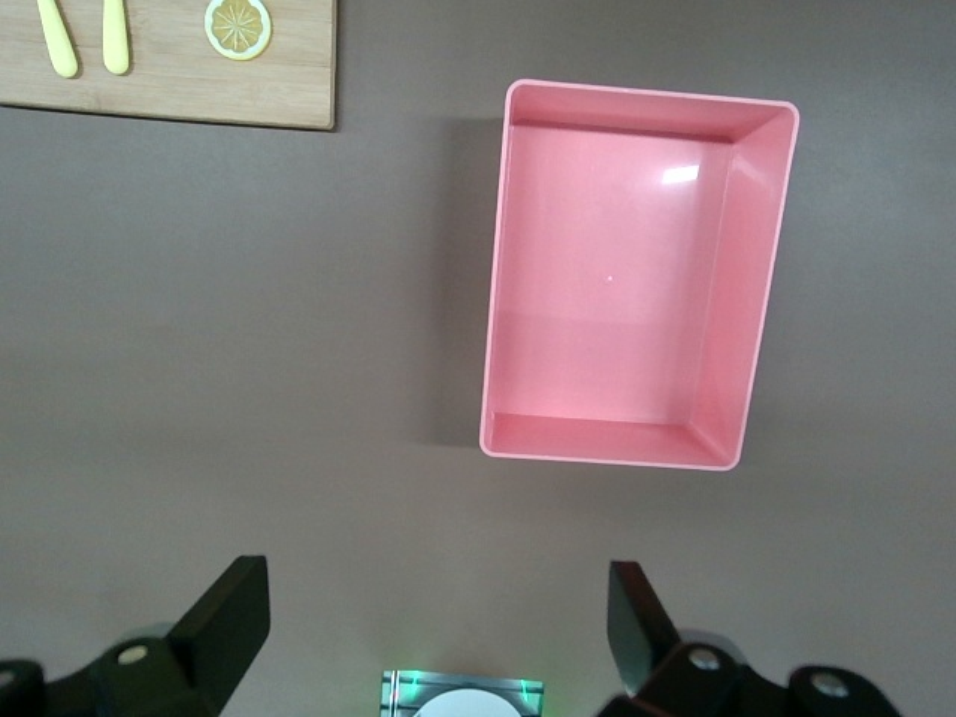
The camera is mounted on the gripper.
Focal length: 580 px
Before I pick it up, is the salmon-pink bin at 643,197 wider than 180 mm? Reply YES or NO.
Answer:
YES
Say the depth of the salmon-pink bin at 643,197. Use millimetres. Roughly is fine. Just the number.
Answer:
566
